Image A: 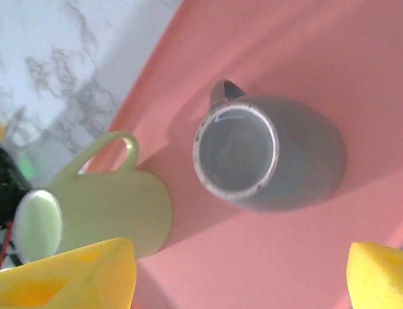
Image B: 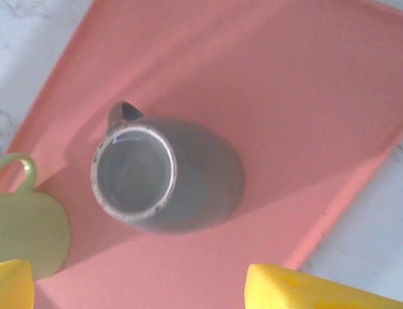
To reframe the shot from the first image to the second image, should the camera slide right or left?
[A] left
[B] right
B
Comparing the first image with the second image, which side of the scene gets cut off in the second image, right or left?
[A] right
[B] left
B
